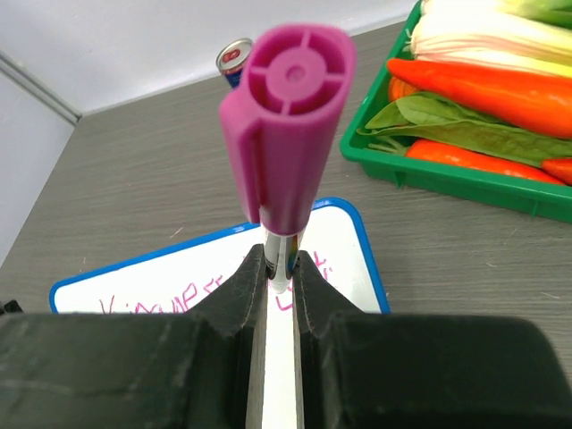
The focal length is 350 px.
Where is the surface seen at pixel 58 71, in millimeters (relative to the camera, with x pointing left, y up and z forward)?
(496, 311, 752)

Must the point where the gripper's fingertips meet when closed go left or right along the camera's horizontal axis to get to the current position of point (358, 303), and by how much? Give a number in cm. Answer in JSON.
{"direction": "right", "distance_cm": 5.0}

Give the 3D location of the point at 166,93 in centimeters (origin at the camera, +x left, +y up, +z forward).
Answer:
(24.1, 24.2, 69.7)

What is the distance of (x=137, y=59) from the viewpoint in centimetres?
68.8

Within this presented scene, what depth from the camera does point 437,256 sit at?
0.331m

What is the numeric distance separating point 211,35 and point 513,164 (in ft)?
1.741

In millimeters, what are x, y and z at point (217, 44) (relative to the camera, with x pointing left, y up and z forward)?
(125, 307, 627)

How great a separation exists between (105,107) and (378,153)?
711 millimetres

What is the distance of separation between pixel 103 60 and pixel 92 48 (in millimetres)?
27

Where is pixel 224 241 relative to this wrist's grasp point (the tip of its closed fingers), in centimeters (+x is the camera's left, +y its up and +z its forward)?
(4.5, -0.3, 11.7)

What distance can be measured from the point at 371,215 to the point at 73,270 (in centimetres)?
47.7

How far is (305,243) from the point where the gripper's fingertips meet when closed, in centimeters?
9.8

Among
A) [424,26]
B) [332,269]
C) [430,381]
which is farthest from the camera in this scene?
[424,26]

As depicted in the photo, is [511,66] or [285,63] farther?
[511,66]

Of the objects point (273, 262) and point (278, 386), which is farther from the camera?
point (278, 386)

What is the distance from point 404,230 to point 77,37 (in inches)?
27.60

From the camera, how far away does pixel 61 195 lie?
0.686m

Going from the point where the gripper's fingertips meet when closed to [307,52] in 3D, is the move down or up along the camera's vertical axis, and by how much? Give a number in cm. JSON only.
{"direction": "up", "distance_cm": 3.9}

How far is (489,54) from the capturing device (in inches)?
11.35

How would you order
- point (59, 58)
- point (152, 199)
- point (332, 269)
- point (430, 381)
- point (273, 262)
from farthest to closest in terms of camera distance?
point (59, 58)
point (152, 199)
point (332, 269)
point (273, 262)
point (430, 381)

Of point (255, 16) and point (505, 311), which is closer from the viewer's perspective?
point (505, 311)

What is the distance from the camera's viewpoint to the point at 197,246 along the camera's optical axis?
0.275 meters

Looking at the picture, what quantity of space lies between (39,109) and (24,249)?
1.160 feet

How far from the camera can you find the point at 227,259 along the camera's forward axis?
26.7 centimetres

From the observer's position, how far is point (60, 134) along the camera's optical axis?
0.838 metres

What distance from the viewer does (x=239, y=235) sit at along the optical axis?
10.28 inches

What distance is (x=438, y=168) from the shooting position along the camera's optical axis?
30.8 cm
